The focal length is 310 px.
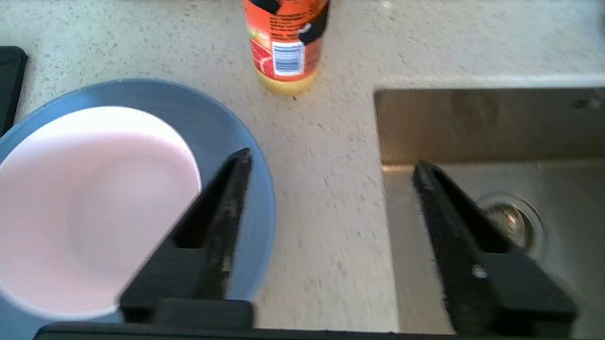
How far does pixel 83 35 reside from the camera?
11.26 inches

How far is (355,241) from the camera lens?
0.245 meters

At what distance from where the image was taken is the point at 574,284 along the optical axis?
1.438 ft

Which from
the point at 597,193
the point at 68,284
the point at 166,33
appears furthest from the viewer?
the point at 597,193

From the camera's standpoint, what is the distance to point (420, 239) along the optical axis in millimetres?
453

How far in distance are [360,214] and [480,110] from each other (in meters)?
0.208

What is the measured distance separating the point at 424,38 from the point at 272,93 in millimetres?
167

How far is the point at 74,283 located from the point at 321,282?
0.566 ft

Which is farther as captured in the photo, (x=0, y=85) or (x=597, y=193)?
(x=597, y=193)

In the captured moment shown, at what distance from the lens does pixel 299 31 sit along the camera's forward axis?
22.4cm

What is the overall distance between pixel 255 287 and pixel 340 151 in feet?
0.430

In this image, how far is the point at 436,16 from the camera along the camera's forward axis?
0.318 m

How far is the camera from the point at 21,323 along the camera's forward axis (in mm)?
198

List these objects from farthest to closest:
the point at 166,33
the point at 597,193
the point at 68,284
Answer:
the point at 597,193 → the point at 166,33 → the point at 68,284

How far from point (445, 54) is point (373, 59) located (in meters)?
0.075

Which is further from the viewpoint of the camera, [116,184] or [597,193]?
[597,193]

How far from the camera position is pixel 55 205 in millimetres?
222

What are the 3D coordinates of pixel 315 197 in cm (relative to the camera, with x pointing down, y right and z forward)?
(1.9, 1.1, 25.4)

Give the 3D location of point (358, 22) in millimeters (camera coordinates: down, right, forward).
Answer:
(-155, 58, 311)

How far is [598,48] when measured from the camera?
313 millimetres

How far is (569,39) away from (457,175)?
222 millimetres

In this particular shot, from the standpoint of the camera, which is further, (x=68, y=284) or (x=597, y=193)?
(x=597, y=193)

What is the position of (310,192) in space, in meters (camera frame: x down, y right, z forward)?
(0.015, 0.007, 0.255)
